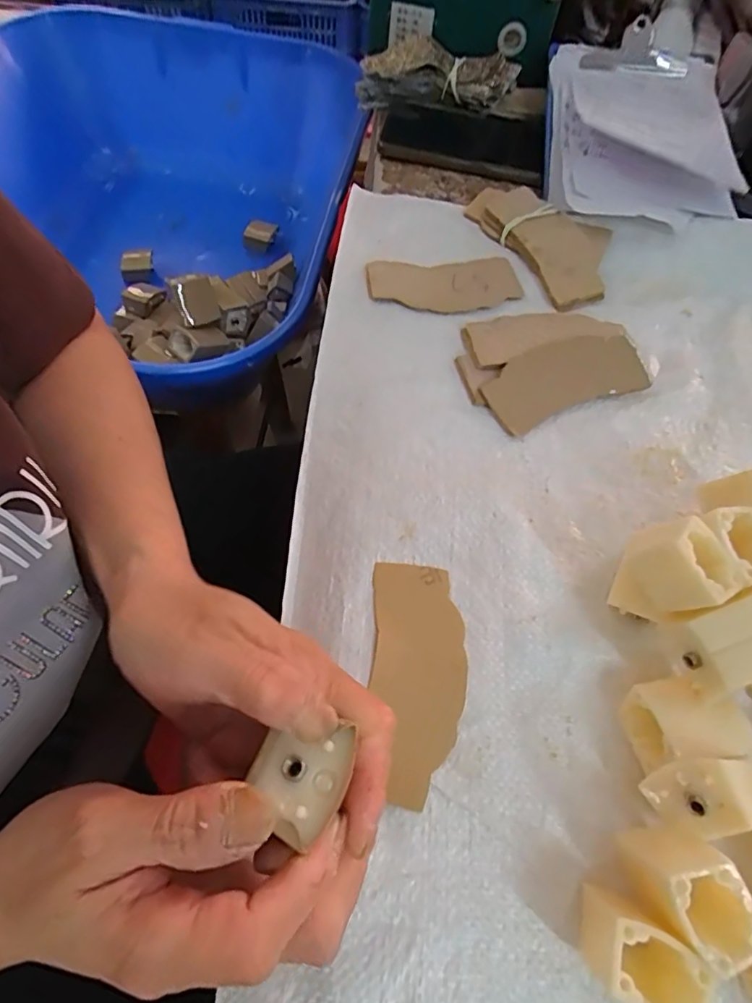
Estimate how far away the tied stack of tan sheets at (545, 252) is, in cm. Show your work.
Opposite edges: (488, 188), (598, 300)
Real size ≈ 12.2 cm
Size in the image = √((598 − 488)² + (300 − 188)²) = 157 px
Focal length ≈ 540 px
Distance = focal length × real size / size in the image = 540 × 12.2 / 157 = 42.0 cm
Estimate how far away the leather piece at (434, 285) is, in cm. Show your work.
Opposite edges: (368, 289), (520, 284)
Real size ≈ 10.9 cm
Size in the image = √((520 − 368)² + (289 − 284)²) = 152 px
Distance = focal length × real size / size in the image = 540 × 10.9 / 152 = 38.7 cm
